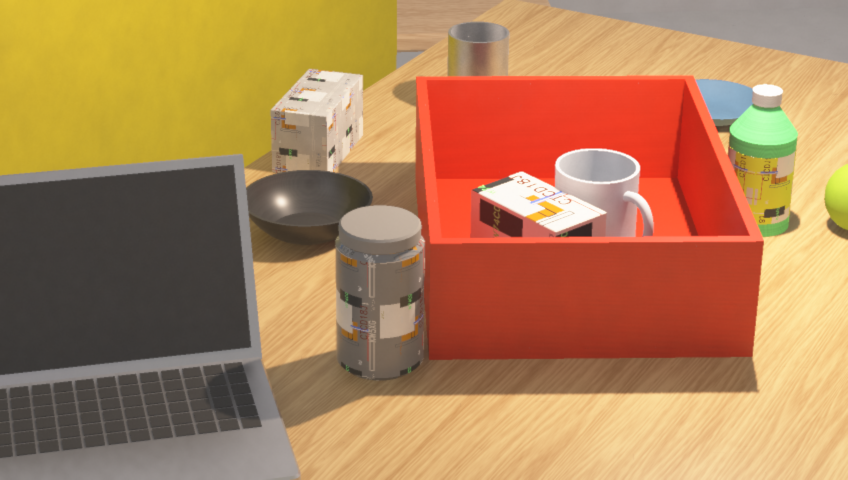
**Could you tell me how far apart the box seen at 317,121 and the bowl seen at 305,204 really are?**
0.11 meters

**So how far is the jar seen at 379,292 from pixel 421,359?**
0.10 meters

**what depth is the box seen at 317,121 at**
2.11 meters

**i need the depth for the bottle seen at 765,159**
1.98 meters

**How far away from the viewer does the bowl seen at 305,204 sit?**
2.05 meters

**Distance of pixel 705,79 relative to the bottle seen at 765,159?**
0.39 meters

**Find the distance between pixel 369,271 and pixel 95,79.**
0.62 meters

